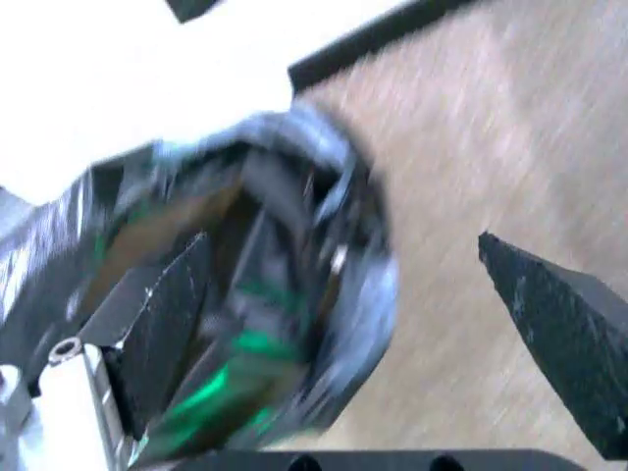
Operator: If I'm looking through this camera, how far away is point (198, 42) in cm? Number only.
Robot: 51.2
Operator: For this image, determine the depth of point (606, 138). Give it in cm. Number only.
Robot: 36.5
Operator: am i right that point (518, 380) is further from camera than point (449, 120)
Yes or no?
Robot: no
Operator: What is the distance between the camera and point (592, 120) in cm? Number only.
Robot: 37.5
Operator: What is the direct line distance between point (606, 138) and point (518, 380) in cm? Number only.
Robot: 23.4
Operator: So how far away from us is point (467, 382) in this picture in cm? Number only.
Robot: 35.7
